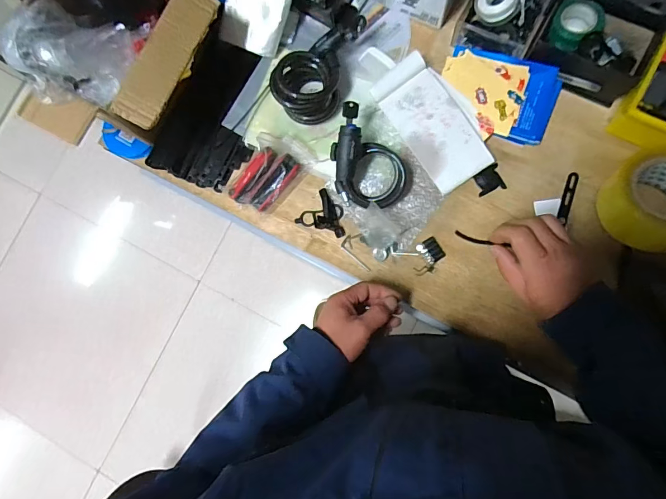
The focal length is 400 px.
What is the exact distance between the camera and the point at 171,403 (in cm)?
146.2

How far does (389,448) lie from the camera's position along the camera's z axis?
24.5cm

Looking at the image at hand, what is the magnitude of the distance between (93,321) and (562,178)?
157.2 cm

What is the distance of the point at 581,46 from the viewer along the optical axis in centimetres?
50.8

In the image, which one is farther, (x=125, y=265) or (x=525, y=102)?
(x=125, y=265)

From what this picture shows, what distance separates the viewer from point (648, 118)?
49.6cm

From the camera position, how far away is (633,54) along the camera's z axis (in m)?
0.521

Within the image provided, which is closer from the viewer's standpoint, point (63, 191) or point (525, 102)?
point (525, 102)

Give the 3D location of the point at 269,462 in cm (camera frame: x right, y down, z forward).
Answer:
(-4.0, 13.5, 25.0)

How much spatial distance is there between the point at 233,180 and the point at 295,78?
17.7 centimetres

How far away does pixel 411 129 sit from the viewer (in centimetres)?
56.2

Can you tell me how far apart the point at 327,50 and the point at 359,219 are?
0.787 ft

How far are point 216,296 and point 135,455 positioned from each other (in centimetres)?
63.4

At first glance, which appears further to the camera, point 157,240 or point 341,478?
point 157,240

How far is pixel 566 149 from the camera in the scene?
1.810ft

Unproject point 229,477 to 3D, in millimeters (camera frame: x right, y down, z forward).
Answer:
(-61, 136, 236)

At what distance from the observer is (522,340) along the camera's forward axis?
531mm

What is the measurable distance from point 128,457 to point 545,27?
171.0 centimetres

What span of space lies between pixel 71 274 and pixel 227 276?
0.615m

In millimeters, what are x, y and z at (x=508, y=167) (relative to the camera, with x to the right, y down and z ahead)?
(249, -117, 564)

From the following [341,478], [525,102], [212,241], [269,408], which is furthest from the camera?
[212,241]

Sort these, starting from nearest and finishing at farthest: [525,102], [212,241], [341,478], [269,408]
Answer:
[341,478], [269,408], [525,102], [212,241]

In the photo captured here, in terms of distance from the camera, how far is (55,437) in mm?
1517
